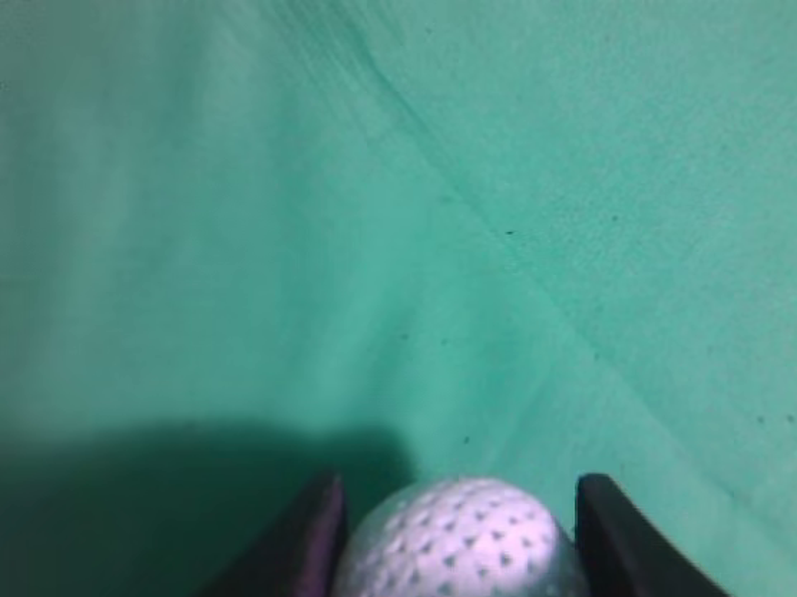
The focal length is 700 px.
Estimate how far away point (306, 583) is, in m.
0.082
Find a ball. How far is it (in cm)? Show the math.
Position in the image: (460, 590)
Edges: (334, 582), (585, 582)
Size in the image = 585 − 334 = 251 px
Real size ≈ 3.5 cm
Depth = focal length × real size ÷ size in the image = 700 × 3.5 ÷ 251 = 9.8 cm
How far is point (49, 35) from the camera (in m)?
0.229
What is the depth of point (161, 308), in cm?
20.5
